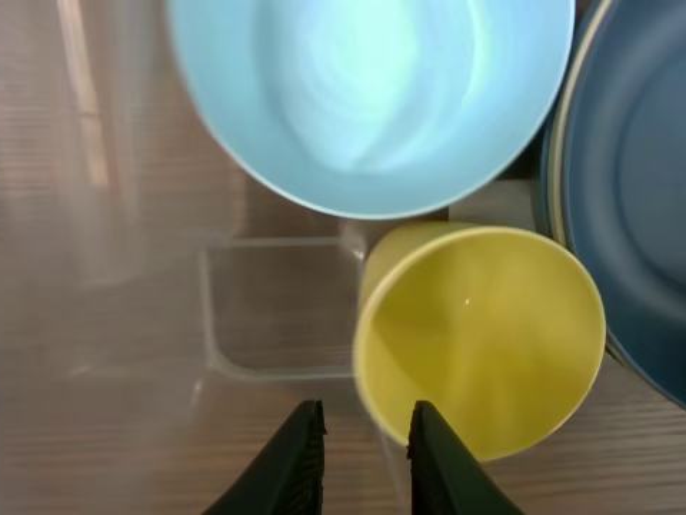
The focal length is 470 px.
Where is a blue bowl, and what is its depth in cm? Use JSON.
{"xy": [375, 100], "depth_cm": 18.2}
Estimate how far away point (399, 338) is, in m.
0.209
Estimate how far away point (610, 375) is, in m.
0.248
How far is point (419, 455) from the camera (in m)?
0.082
